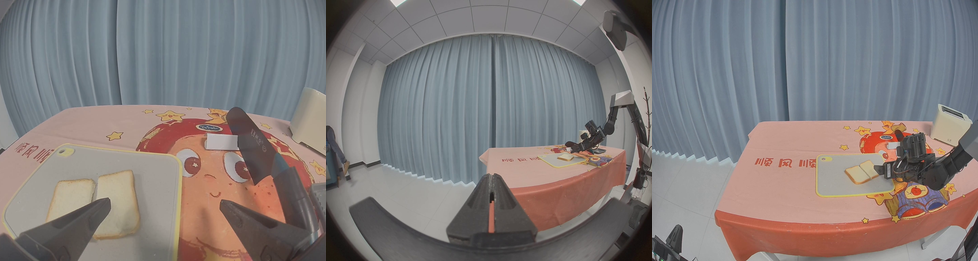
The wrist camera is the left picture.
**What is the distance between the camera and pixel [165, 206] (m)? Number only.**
0.108

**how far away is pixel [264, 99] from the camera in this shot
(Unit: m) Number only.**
0.775

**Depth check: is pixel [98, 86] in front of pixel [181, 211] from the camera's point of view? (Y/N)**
N

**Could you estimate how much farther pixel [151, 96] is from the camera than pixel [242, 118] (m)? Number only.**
0.735

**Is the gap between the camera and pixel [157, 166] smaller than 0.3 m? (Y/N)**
Y

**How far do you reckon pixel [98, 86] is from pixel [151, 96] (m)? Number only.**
0.476

